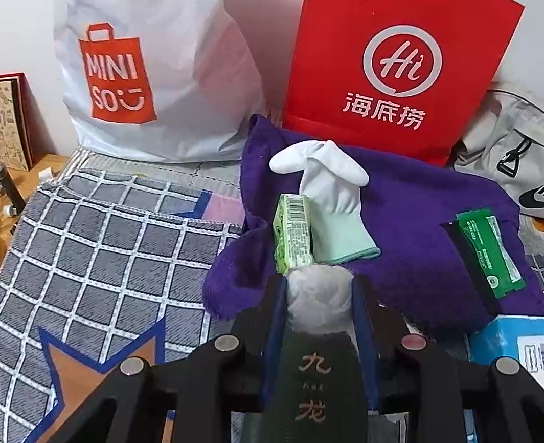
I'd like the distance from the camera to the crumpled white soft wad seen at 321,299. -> ~11.3 cm
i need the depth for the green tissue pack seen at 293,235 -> ~25.0 cm
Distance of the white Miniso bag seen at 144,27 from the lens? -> ~20.1 cm
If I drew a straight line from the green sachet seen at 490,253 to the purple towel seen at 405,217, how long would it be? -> ~12.0 cm
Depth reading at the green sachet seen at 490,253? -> ~31.6 cm
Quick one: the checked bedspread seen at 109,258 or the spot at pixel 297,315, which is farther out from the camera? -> the checked bedspread seen at 109,258
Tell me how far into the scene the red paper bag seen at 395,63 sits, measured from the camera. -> ~27.8 cm
